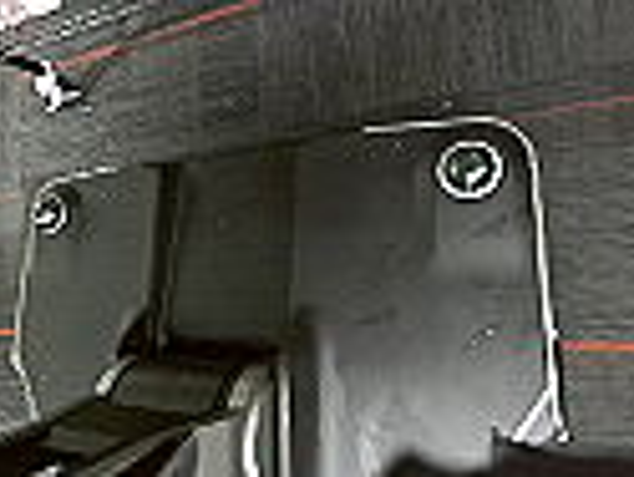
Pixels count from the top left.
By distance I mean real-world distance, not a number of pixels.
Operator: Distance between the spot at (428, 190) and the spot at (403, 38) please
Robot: Approximately 15.2 inches
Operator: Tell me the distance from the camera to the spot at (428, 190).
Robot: Approximately 17.2 inches
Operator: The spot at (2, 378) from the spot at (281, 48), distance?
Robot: Approximately 38.4 inches
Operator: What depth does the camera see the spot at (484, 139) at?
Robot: Approximately 16.7 inches
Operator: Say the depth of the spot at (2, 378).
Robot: Approximately 38.3 inches
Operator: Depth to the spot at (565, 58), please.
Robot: Approximately 25.5 inches
